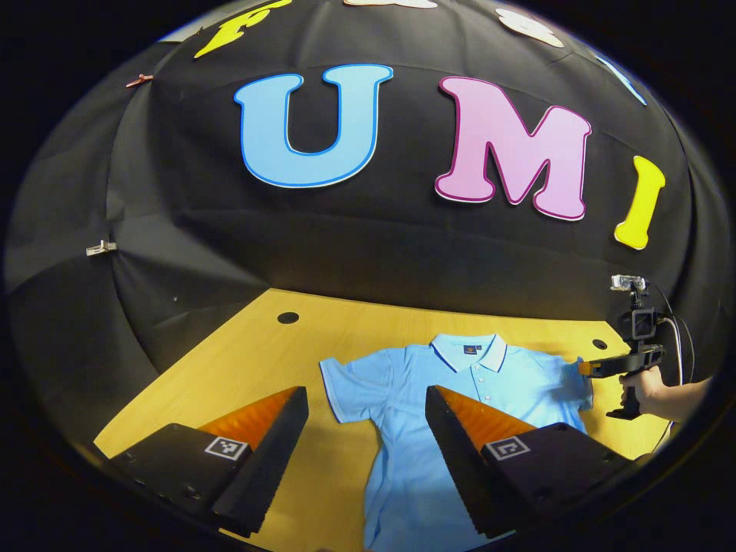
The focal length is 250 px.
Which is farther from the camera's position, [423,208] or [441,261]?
[441,261]

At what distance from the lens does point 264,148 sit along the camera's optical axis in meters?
0.41

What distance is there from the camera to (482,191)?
0.40 meters

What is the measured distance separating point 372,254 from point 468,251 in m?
0.21

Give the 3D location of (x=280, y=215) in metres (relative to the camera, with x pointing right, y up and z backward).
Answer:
(-0.190, 0.148, -0.499)

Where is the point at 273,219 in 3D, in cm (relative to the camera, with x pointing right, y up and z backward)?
(-20.8, 14.1, -50.7)

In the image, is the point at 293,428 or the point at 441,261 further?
the point at 441,261

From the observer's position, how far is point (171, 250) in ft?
1.75

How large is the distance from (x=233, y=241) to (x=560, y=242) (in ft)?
2.55

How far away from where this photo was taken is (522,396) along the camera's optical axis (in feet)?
1.04

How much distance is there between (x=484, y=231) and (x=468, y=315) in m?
0.26

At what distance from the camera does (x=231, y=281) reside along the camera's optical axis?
632mm

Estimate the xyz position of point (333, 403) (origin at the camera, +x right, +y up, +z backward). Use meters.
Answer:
(-0.054, -0.224, -0.336)

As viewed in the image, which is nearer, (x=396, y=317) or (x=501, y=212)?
(x=501, y=212)

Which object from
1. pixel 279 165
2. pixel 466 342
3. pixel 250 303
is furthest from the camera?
pixel 250 303

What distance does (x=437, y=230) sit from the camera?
46.7 cm

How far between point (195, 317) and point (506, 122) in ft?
3.13

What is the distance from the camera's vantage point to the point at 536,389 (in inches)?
13.00

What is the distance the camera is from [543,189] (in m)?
0.37

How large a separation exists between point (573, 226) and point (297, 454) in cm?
69.6

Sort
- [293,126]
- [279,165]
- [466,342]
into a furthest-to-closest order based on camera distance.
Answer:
[466,342], [279,165], [293,126]

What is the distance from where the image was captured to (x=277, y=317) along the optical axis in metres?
0.57

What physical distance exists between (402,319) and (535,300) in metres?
0.35
